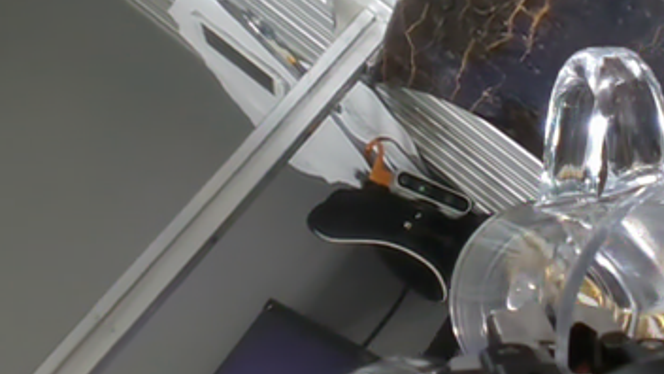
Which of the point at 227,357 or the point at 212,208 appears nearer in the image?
the point at 212,208

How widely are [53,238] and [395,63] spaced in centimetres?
81.5

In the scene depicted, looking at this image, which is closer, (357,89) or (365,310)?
(357,89)

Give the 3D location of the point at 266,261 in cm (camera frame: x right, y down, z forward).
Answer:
(-9.2, 10.6, 124.4)

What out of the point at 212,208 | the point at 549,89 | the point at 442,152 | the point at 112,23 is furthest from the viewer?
the point at 112,23

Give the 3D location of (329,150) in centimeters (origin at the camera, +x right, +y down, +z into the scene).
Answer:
(-0.3, -4.4, 101.1)

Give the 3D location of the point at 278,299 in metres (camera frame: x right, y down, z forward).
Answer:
(-0.075, 0.159, 1.237)

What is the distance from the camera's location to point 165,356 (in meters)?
1.193

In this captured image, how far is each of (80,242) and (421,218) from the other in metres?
0.657

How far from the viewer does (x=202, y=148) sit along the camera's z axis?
138.2cm

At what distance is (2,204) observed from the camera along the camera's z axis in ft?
4.318

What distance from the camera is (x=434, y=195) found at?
0.847 m

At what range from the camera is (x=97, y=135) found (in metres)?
1.366

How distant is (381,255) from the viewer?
96.0cm

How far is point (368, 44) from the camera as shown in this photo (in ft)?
2.177

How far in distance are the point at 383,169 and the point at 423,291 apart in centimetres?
15.5

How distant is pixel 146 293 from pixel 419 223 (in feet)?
1.068

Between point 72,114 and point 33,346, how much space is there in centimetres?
35.4

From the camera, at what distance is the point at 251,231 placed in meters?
1.255

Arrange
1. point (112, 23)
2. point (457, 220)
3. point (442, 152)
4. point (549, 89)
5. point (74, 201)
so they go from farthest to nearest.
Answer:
point (112, 23), point (74, 201), point (457, 220), point (442, 152), point (549, 89)

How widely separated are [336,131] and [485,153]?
0.773ft

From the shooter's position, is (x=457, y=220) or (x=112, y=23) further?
(x=112, y=23)

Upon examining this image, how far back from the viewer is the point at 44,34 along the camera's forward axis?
4.602 feet
